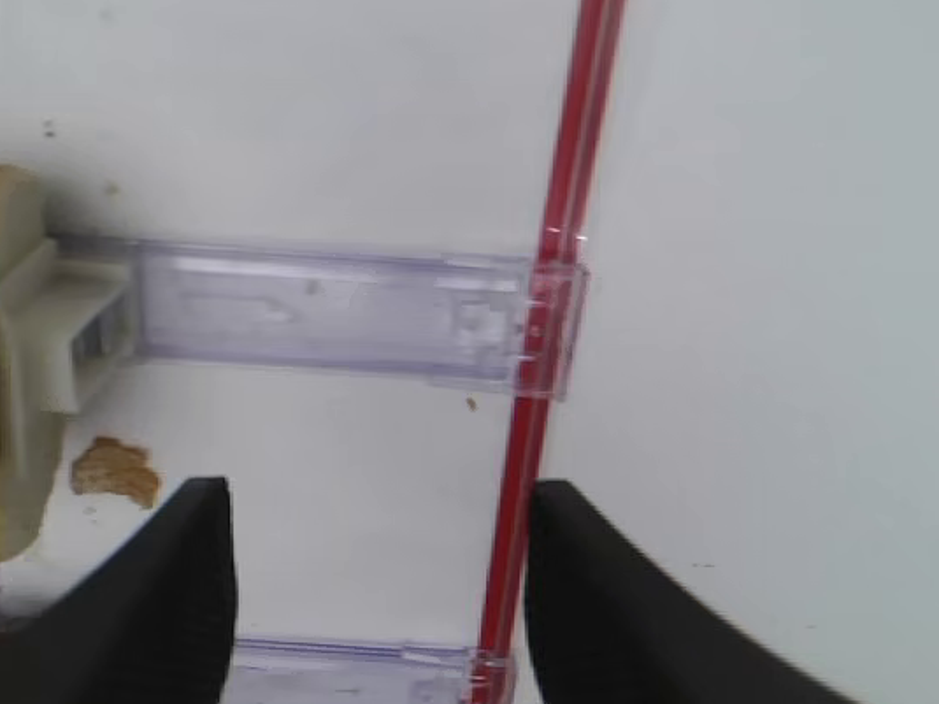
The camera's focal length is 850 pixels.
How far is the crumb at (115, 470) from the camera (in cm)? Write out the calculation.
Physical span ≈ 2.5 cm
Opposite edges: (75, 461), (160, 480)
Span in pixels = √((160 − 75)² + (480 − 461)²) = 87 px
Depth = focal length × physical span ÷ span in pixels = 850 × 2.5 ÷ 87 = 24.4 cm
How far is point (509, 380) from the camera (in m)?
0.236
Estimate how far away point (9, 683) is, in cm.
7.1
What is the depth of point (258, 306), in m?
0.229
